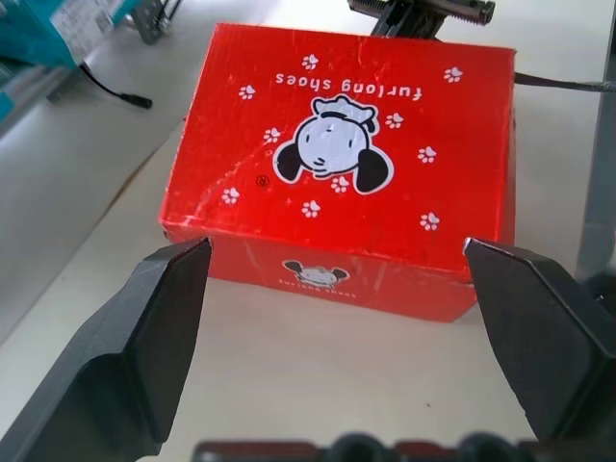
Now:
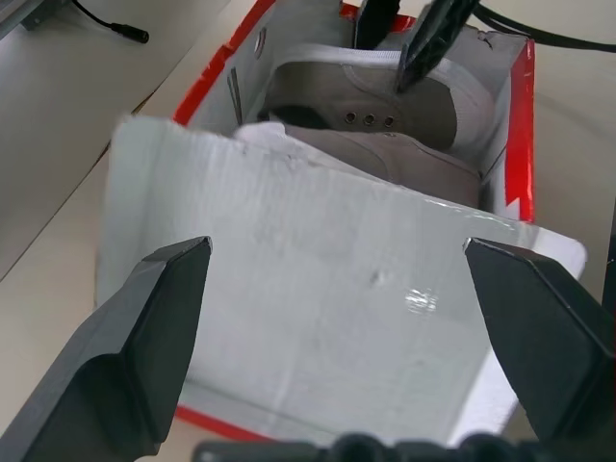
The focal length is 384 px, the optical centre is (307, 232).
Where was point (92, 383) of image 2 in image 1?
on the gripper
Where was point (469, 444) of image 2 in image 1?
on the gripper
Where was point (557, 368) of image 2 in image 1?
on the gripper
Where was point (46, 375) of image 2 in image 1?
on the gripper
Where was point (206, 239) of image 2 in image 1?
on the gripper
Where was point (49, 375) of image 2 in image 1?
on the gripper
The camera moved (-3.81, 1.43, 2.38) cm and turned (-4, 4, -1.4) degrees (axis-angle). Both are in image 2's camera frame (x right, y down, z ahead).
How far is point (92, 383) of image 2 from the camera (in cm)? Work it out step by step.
Match in image 1: it moves with the camera, so can't triangulate
Depth ≈ 5.9 cm
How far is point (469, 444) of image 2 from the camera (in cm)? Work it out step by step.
Match in image 1: it moves with the camera, so can't triangulate
Depth ≈ 5.7 cm
